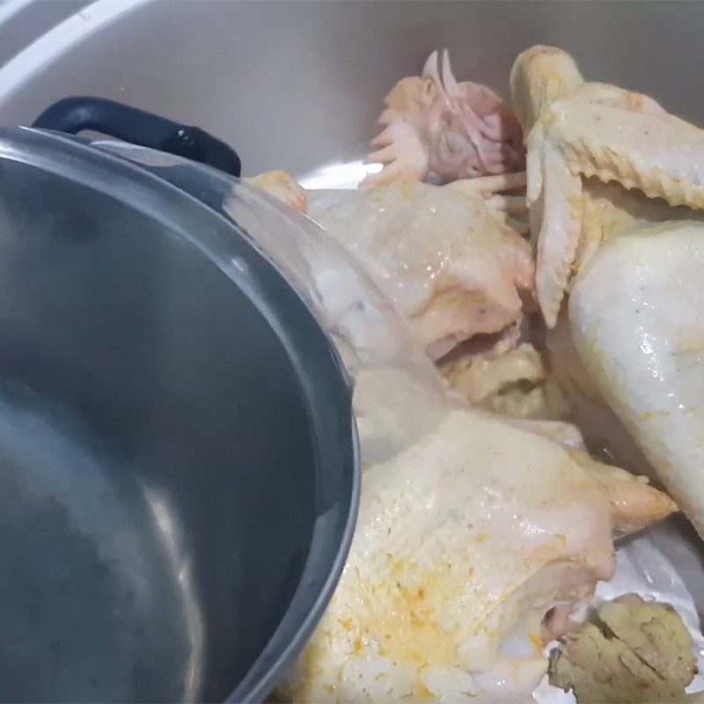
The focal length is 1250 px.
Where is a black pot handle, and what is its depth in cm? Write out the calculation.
Location: (138, 130)
Edges: (48, 107), (238, 157)
Span in the image = √((238 − 48)² + (157 − 107)²) = 196 px
Real span ≈ 8.6 cm
Distance = focal length × real span ÷ span in the image = 1250 × 8.6 ÷ 196 = 54.8 cm
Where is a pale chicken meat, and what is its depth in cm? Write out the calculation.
Location: (433, 251)
Edges: (253, 177), (531, 298)
Span in the image = √((531 − 253)² + (298 − 177)²) = 303 px
Real span ≈ 13.6 cm
Distance = focal length × real span ÷ span in the image = 1250 × 13.6 ÷ 303 = 56.1 cm
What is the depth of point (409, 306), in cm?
54.6
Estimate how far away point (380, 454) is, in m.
0.484
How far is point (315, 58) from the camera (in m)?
0.664
